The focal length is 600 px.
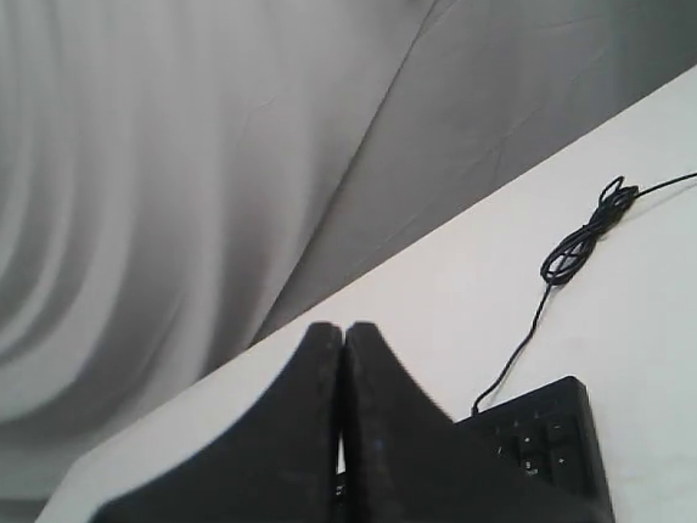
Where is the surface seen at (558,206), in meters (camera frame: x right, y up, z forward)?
(0.187, 0.050, 0.539)

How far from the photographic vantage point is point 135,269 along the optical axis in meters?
1.12

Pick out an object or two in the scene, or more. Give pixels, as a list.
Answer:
- cable [579,247]

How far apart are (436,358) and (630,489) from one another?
0.695ft

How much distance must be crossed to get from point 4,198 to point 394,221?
72.3 cm

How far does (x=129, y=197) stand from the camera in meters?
1.04

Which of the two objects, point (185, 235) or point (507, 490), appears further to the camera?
point (185, 235)

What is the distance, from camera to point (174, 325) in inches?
46.13

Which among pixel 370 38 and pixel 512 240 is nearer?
pixel 512 240

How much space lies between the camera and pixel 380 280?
703 millimetres

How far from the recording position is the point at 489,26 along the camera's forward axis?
869 mm

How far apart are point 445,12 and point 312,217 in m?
0.38

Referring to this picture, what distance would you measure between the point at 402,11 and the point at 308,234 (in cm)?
38.5

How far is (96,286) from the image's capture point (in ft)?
3.79

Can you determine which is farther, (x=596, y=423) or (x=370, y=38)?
(x=370, y=38)

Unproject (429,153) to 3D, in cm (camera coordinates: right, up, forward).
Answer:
(13.3, 17.6, 97.1)

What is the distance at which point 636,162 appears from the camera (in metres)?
0.50

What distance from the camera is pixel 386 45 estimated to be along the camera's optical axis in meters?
0.87
